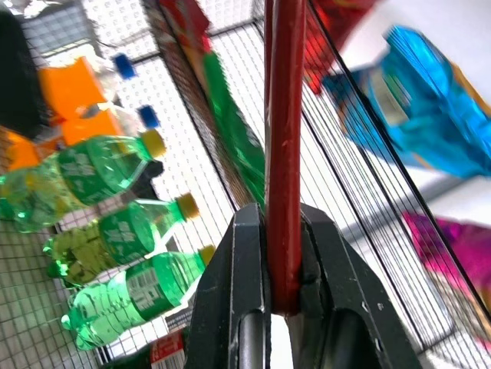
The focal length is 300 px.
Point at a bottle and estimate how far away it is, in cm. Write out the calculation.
Position in the image: (147, 290)
Edge pixels: (128, 268), (155, 317)
Span in pixels = √((155 - 128)² + (317 - 268)²) = 56 px
True span ≈ 5.4 cm
Depth = focal length × true span / span in pixels = 300 × 5.4 / 56 = 28.9 cm
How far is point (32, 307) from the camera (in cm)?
25.5
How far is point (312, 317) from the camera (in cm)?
6.0
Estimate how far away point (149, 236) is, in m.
0.310
